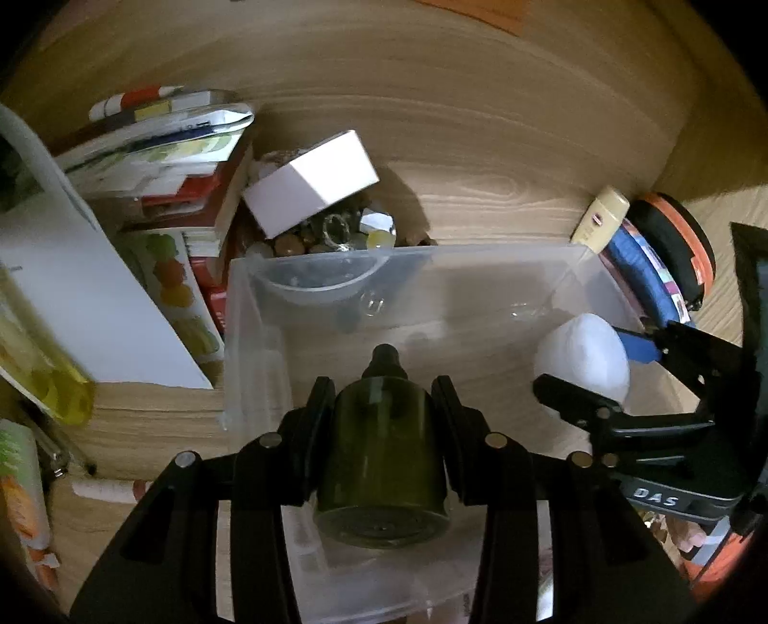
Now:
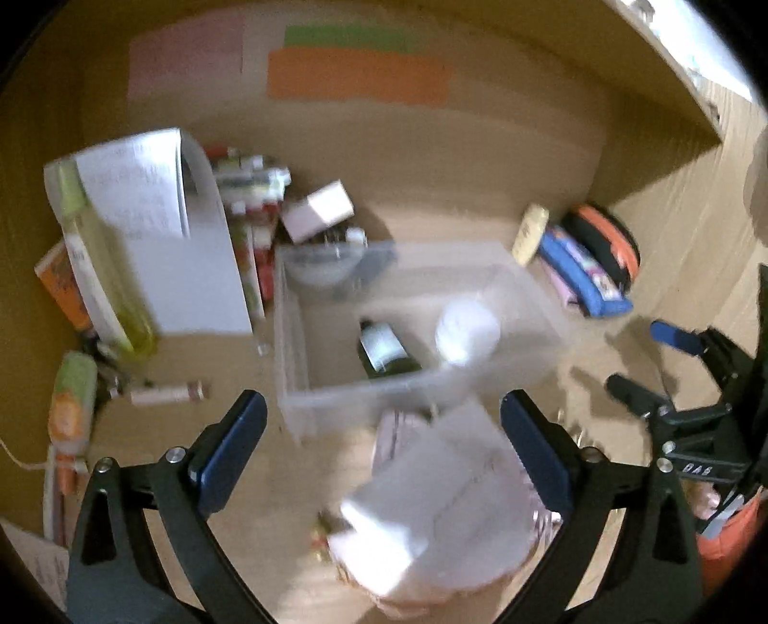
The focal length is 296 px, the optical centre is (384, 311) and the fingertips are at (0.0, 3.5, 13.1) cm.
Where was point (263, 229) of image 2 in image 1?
[201, 227]
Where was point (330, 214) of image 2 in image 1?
[333, 187]
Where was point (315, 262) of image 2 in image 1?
[307, 275]
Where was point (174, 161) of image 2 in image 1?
out of view
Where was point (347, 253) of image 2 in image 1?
[361, 258]
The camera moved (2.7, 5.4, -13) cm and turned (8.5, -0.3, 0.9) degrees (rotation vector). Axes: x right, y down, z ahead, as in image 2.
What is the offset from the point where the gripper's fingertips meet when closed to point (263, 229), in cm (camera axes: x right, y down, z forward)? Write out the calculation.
Same point in image 1: (201, 227)
Lens distortion: too large to triangulate
Depth ≈ 25.0 cm
Right of the camera ≈ -11.2 cm
Down from the camera ≈ -7.5 cm
From the fingertips = (right, down, depth) − fingertips = (-11.2, -7.5, 25.0) − (0.0, 3.5, 13.1) = (-11.2, -11.0, 11.9) cm
Between the fingers? no
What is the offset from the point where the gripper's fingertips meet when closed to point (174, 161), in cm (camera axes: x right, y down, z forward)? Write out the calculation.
Same point in image 1: out of view, so can't triangulate
Depth ≈ 12.0 cm
Right of the camera ≈ -11.9 cm
Down from the camera ≈ -8.5 cm
From the fingertips = (right, down, depth) − fingertips = (-11.9, -8.5, 12.0) − (0.0, 3.5, 13.1) = (-11.9, -12.0, -1.1) cm
Between the fingers? no
